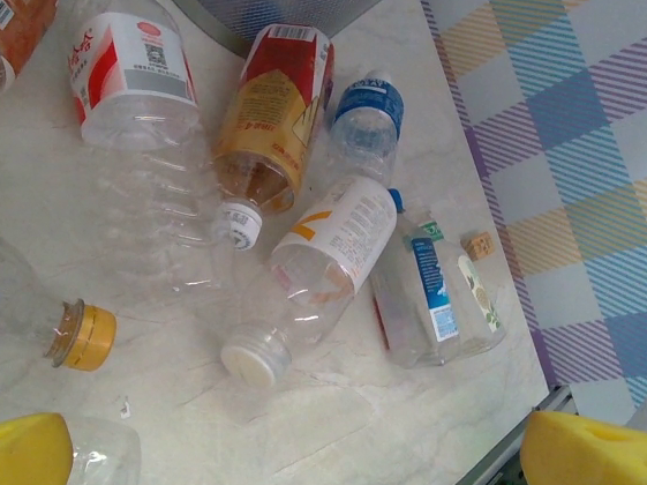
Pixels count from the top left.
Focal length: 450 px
Taking min over x of the image's centre point and the yellow cap at [89, 350], which would be picked, the object or the centre?
the object
Suppose the white cap at [243, 218] leans over sideways onto the yellow cap at [89, 350]. Which side of the white cap at [243, 218] should be propped, right or left, camera's view?
left
